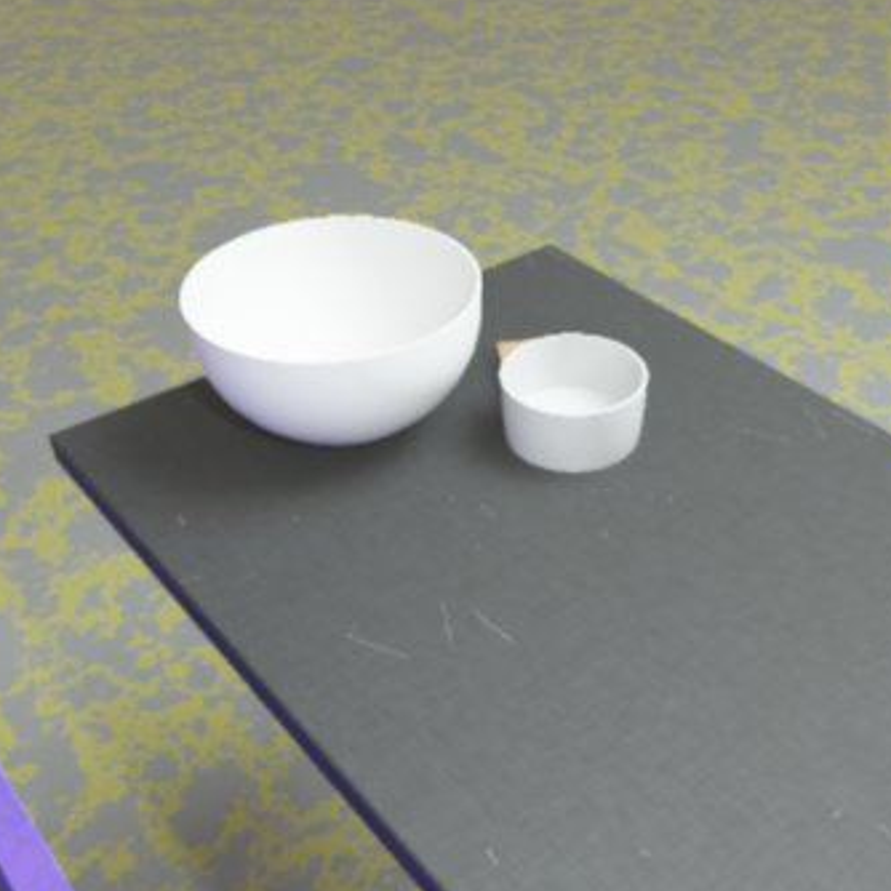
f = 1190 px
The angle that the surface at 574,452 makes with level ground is 85 degrees.
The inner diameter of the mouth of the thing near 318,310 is 0.231 m.
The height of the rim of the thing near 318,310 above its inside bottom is 0.122 m.
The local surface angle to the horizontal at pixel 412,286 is 71 degrees.
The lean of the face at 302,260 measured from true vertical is 8 degrees.
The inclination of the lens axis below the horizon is 36 degrees.
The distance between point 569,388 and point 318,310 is 0.236 m.
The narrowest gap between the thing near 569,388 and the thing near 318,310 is 0.027 m.
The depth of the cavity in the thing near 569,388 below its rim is 0.051 m.
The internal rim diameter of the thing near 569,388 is 0.115 m.
